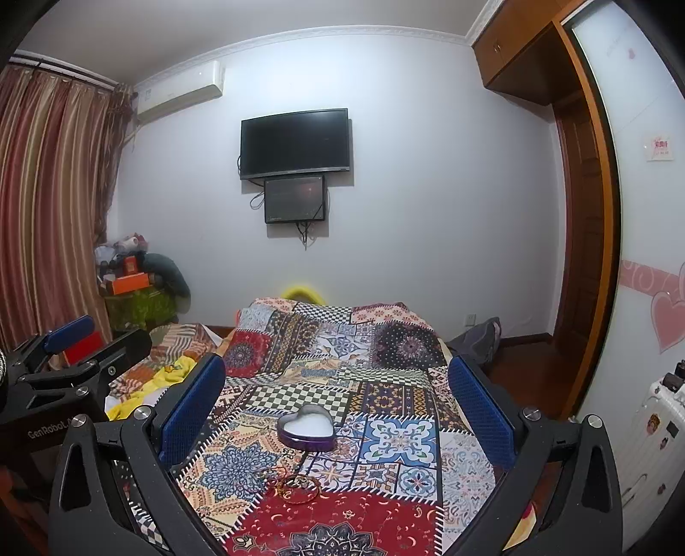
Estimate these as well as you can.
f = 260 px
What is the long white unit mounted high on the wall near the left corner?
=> It's a wall-mounted air conditioner.
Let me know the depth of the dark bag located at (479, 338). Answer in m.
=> 1.47 m
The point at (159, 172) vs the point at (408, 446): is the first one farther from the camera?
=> Yep
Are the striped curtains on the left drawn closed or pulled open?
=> The part of the striped curtains in view hangs closed, with no window showing.
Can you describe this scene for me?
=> This is a bedroom with pale walls, where a bed is covered in a colourful patchwork-patterned cloth with a heart-shaped container sitting on it. A dark TV hangs on the far wall, with striped curtains and a pile of belongings to the left and brown woodwork to the right. Black gripper arms with blue pads reach in from the lower edges of the view.
